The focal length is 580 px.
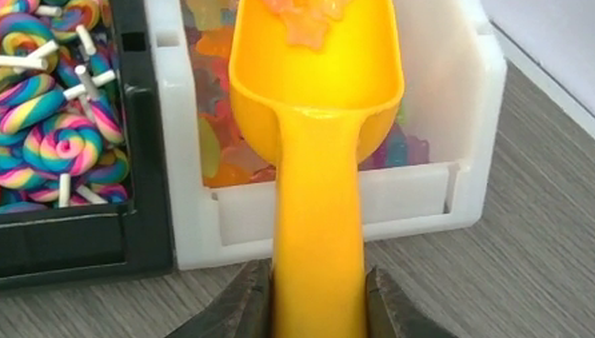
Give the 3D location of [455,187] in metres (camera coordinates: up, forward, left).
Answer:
(-0.007, 0.219, -0.061)

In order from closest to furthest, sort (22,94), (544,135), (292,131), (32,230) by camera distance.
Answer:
(292,131) < (32,230) < (22,94) < (544,135)

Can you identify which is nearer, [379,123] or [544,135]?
[379,123]

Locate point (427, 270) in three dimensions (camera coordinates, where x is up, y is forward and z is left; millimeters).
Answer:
(-44, 246, -57)

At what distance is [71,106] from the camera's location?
213 millimetres

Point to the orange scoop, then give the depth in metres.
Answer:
[316,71], 0.198 metres

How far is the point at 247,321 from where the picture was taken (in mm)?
103

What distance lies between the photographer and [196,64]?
9.39 inches

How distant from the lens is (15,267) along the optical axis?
0.598ft

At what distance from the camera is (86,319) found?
21.2 centimetres

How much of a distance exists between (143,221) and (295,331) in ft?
0.278

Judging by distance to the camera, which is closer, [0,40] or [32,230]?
[32,230]

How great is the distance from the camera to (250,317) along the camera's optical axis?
0.343ft

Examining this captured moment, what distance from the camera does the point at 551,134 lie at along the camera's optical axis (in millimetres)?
295

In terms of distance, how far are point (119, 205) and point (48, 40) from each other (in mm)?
69

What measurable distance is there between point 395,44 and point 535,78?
0.157 metres

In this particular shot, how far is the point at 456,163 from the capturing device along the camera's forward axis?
0.219 metres

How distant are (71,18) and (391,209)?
0.143 metres
